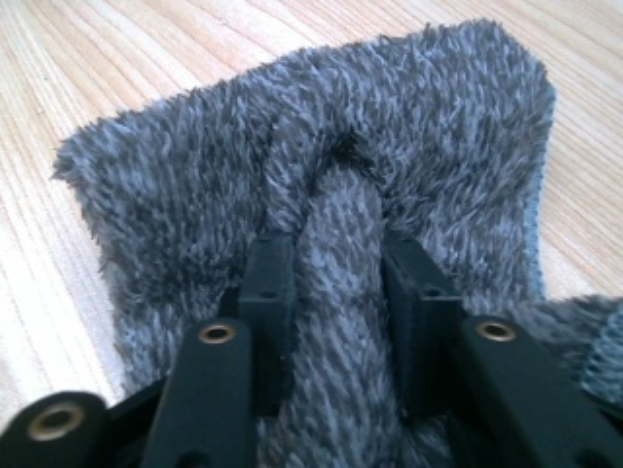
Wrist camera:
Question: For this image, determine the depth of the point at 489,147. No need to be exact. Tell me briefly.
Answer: I'd say 11 centimeters.

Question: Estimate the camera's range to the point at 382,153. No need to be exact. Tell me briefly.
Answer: 10 centimeters from the camera.

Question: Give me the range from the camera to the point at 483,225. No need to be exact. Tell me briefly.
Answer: The point at 483,225 sits about 10 centimeters away.

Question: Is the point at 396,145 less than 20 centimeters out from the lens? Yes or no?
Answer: yes

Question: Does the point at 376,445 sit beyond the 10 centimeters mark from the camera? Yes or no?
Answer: no

